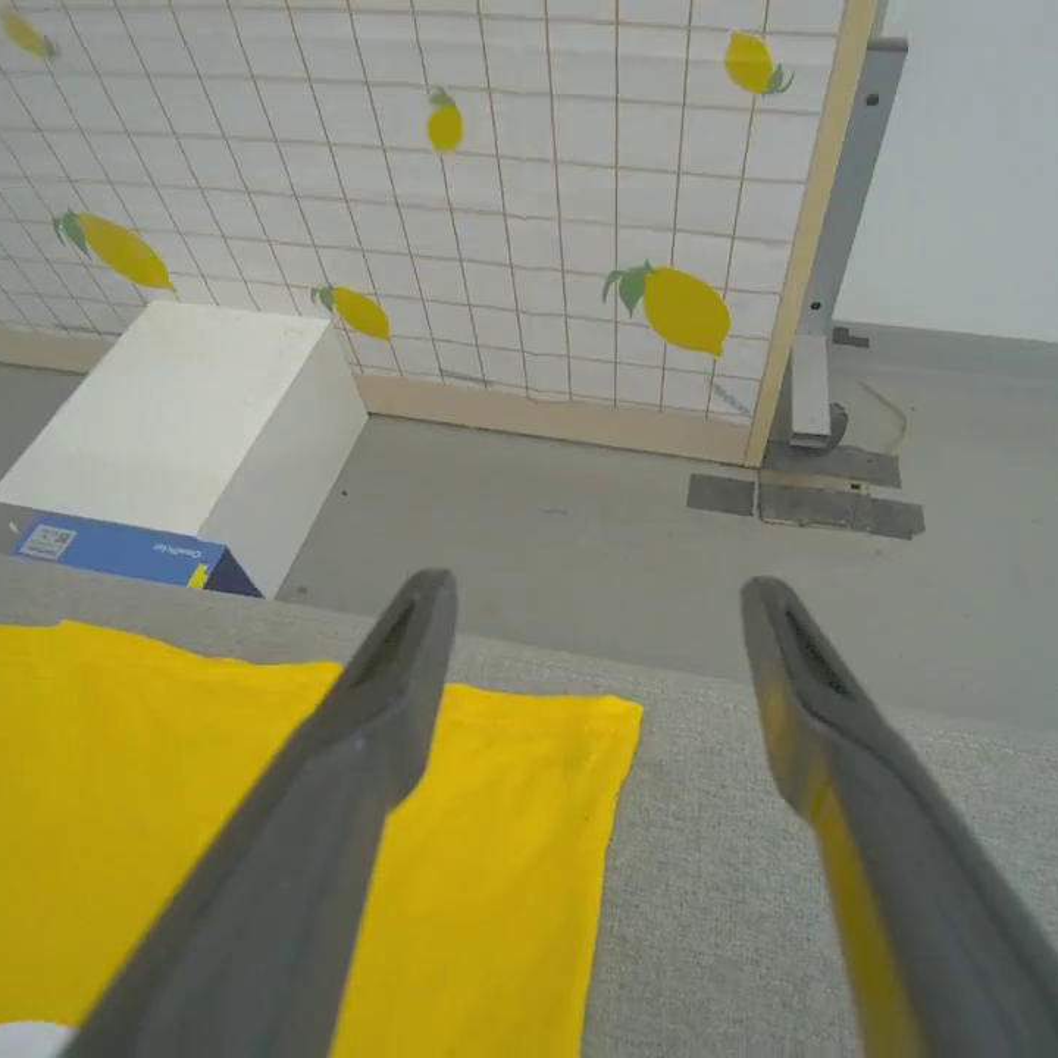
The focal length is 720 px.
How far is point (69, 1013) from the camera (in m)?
0.217
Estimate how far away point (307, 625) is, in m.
0.326
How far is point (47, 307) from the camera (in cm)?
85.1
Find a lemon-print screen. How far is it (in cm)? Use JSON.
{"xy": [368, 190], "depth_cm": 63.3}
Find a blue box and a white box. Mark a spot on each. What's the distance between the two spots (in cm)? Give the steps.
Blue box: at (119, 553), depth ≈ 60.3 cm
White box: at (191, 420), depth ≈ 68.7 cm
Gap in the image plane ≈ 12.5 cm
Depth gap = 68.7 - 60.3 = 8.4 cm
Straight-line distance = sqrt(gap in the image plane^2 + depth gap^2) = sqrt(12.5^2 + 8.4^2) = 15.1 cm
